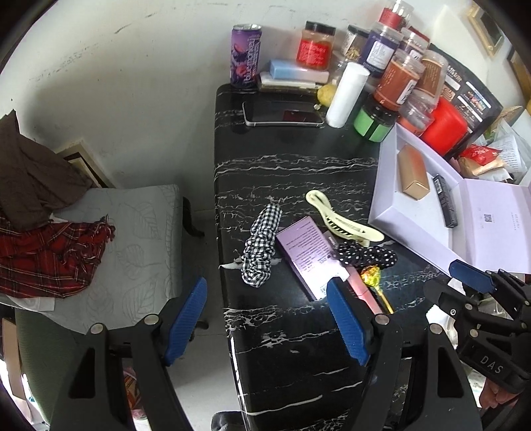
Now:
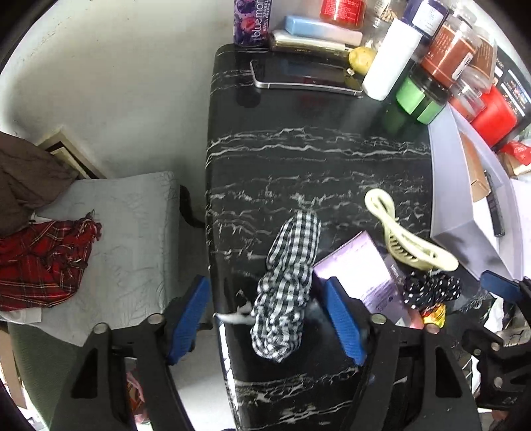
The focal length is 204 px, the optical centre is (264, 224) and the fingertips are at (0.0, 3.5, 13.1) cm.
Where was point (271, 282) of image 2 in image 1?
[252, 239]
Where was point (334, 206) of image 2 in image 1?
[292, 202]
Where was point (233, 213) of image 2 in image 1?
[232, 207]
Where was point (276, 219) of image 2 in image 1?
[257, 210]
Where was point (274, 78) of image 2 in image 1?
[260, 116]
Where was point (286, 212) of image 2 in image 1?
[263, 206]
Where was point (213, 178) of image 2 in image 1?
[219, 187]
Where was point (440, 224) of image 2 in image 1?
[374, 213]
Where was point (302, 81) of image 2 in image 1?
[280, 118]
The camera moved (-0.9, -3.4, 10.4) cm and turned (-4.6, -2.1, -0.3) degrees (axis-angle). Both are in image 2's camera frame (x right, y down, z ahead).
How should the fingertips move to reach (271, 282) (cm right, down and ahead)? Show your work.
Match in image 1: (252, 239)
Lens distortion: small
With the camera's turn undone = (252, 239) rotated by (4.6, 2.1, 0.3) degrees = (259, 223)
Disparity in y = 223 - 282 = -59 px
Pixels from centre = 223 - 224 = -1 px
Depth = (focal length · move down - pixels from centre · move ahead) / disparity = (204 · (-3.4) - (-1) · 10.4) / (-59) = (-693.6 - (-10.4)) / (-59) = -683.2 / (-59) = 11.6 cm
Right of the camera = (x - centre x) · depth / focal length = (271 - 264) · 11.6 / 204 = 0.4 cm
Down from the camera = (y - centre y) · depth / focal length = (282 - 224) · 11.6 / 204 = 3.3 cm
Offset = (right, down, depth) - fingertips = (0.4, 3.3, 11.6) - (0.0, 3.5, 13.1) = (0.4, -0.2, -1.5) cm
Between the fingers? yes
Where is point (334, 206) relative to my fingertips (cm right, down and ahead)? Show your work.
Match in image 1: (292, 202)
Lens distortion: small
With the camera's turn undone = (292, 202) rotated by (4.6, 2.1, 0.3) degrees = (300, 185)
Disparity in x = 300 - 334 = -34 px
Pixels from centre = 300 - 264 = 36 px
Depth = (focal length · move right - pixels from centre · move ahead) / disparity = (204 · (-0.9) - 36 · 10.4) / (-34) = (-183.6 - 374.4) / (-34) = -558 / (-34) = 16.4 cm
Right of the camera ≈ 5.8 cm
Down from the camera ≈ -1.5 cm
Offset = (right, down, depth) - fingertips = (5.8, -1.5, 16.4) - (0.0, 3.5, 13.1) = (5.8, -5.0, 3.3) cm
Between the fingers? no
